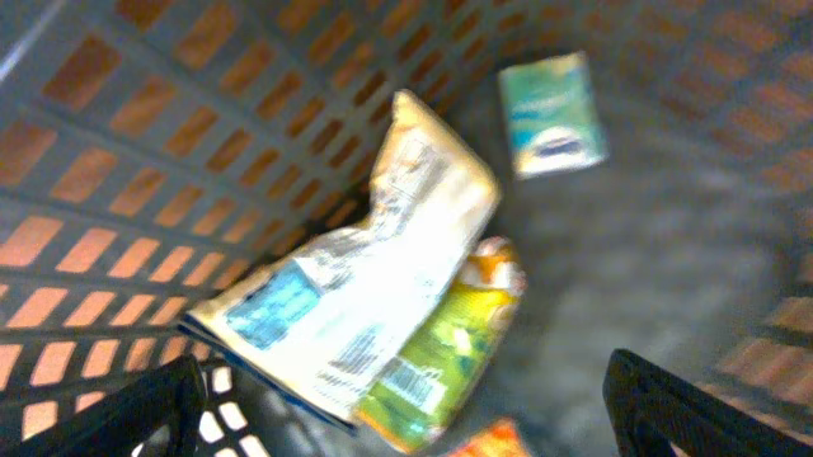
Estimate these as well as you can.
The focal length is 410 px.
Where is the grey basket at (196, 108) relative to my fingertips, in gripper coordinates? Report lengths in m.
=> left 0.089, up 0.042, forward 0.106
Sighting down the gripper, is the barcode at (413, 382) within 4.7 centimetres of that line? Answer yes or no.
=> No
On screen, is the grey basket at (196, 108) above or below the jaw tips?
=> Above
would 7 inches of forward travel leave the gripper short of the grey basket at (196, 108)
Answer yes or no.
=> No
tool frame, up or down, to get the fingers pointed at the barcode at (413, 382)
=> down
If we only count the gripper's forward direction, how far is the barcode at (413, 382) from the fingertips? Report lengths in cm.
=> 10.3
